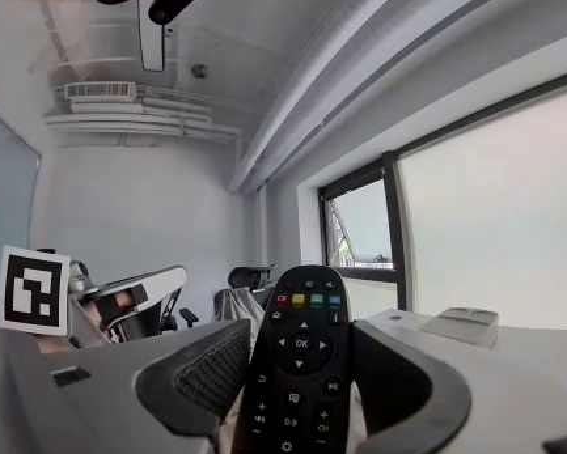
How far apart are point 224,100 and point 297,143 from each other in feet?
5.534

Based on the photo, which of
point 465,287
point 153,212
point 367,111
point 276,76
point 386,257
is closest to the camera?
point 465,287

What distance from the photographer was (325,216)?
6.557 ft

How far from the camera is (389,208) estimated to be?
1246mm

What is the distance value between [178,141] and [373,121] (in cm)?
257.5

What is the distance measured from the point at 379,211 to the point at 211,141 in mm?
2449

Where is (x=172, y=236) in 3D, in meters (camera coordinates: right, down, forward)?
(-1.425, 0.117, 2.385)

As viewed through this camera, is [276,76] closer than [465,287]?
No

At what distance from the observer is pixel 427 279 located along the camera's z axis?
1.052 metres

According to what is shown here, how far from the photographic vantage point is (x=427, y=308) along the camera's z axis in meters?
1.037

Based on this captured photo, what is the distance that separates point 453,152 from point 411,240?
61.9 centimetres

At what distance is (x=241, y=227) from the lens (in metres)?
2.726

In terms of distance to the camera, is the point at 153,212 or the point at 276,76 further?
the point at 153,212

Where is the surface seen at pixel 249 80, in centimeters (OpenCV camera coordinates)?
(-45.7, -182.4, 213.5)

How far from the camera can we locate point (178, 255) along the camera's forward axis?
2385 millimetres

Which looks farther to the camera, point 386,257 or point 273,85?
point 273,85

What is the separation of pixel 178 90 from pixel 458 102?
283.8 cm

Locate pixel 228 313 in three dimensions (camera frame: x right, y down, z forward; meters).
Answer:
(-0.332, 0.511, 1.111)

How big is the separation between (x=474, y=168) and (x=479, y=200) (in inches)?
7.35

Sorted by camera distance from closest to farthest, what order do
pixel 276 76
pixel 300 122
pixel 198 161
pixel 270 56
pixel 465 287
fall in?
pixel 465 287, pixel 300 122, pixel 270 56, pixel 276 76, pixel 198 161

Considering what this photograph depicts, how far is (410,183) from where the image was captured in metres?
1.173

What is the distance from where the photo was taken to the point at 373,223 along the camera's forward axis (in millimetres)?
1659

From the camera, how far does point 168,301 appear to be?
2.251 meters
